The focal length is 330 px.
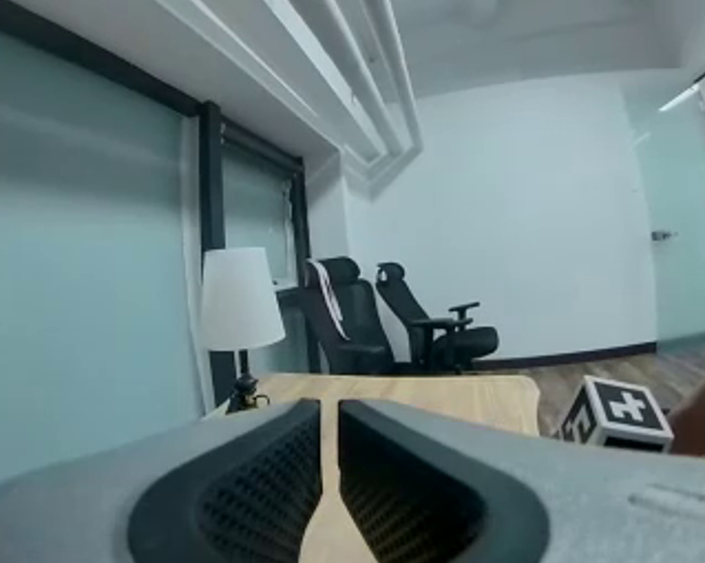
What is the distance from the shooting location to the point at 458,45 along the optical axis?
2.667 m

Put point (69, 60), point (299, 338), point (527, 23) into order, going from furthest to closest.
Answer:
point (527, 23)
point (299, 338)
point (69, 60)

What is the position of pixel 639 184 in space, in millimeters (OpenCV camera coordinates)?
(2507, -765, 2343)

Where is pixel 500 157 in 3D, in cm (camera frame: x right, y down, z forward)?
(130.6, -105.2, 267.1)

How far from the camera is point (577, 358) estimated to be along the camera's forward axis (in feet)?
8.675

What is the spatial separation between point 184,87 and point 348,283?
1.338 m

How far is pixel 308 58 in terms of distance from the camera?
1.311 metres

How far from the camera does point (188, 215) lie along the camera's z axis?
1213mm

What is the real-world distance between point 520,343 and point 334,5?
2.794 metres

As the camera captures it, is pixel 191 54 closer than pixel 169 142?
Yes

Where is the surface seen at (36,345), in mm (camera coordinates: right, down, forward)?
(-796, 189, 651)

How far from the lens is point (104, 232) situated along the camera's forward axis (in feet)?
2.833

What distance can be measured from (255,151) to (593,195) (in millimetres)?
2716

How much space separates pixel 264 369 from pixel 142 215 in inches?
41.20

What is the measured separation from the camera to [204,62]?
2.998 ft

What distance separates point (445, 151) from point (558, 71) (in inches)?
52.25

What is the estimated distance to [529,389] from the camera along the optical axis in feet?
2.448

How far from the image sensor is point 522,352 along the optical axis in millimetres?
2752

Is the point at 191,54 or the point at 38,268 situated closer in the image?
the point at 38,268

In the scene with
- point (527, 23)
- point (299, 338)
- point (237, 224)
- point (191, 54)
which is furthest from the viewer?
point (527, 23)

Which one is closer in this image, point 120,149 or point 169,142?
point 120,149

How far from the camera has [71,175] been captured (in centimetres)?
73.8

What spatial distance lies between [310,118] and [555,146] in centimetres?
221.8
